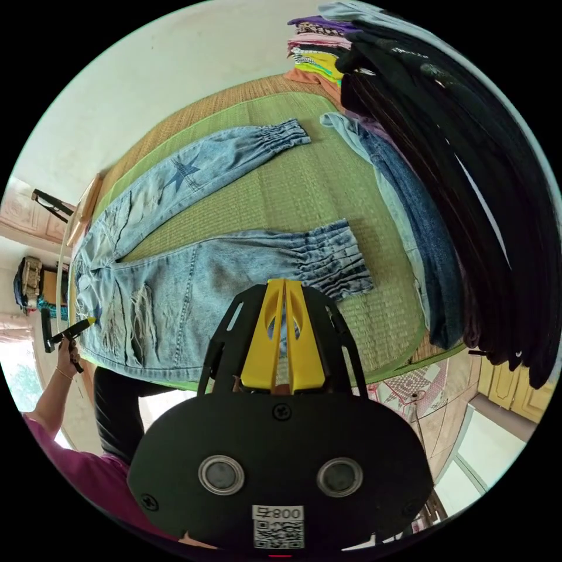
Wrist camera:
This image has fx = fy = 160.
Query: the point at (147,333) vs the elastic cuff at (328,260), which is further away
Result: the point at (147,333)
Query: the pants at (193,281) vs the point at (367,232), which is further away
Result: the pants at (193,281)
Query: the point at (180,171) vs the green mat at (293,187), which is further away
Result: the point at (180,171)
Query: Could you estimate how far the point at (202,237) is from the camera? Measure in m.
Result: approximately 0.251 metres
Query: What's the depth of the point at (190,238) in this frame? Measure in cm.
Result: approximately 25.7 centimetres
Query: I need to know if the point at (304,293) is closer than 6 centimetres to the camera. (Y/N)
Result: N
